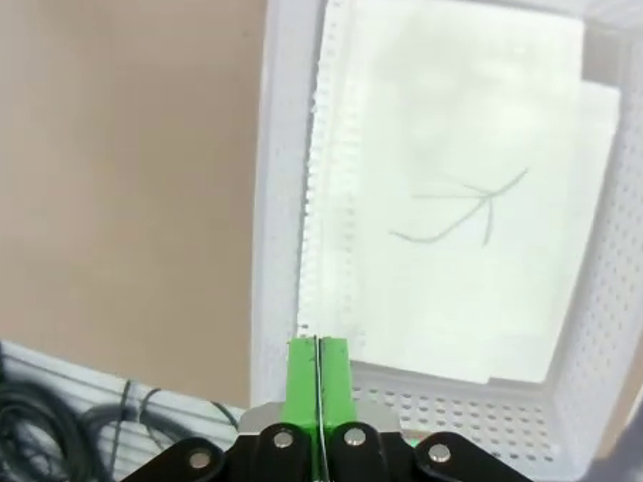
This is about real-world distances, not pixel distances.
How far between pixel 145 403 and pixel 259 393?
365 millimetres

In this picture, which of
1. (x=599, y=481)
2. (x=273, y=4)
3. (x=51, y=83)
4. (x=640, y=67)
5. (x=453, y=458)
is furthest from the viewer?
(x=599, y=481)

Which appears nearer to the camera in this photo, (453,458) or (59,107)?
(453,458)

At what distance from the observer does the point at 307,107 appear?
0.302m

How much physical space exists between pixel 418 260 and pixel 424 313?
1.46 inches

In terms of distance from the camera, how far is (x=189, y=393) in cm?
39.4

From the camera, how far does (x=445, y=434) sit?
0.102 m

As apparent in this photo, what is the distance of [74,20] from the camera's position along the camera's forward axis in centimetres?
31.7

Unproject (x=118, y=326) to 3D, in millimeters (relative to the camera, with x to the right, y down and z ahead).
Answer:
(-163, 67, 388)

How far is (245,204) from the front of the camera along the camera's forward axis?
1.102ft

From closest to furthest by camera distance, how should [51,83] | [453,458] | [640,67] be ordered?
[453,458] < [640,67] < [51,83]

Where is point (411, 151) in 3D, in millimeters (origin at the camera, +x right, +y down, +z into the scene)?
(54, -54, 303)

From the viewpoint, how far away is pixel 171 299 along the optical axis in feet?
1.213

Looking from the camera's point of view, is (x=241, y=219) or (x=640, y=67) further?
(x=241, y=219)

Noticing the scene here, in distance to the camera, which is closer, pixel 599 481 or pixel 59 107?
pixel 59 107

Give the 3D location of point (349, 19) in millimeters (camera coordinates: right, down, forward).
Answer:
(14, -130, 285)

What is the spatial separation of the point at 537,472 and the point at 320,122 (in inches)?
9.77

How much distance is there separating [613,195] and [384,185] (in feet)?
0.467

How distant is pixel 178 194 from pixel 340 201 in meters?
0.112

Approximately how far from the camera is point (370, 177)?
31.2 cm

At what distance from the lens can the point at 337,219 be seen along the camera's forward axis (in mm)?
324

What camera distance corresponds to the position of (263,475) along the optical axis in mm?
92

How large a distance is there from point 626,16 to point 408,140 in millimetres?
148
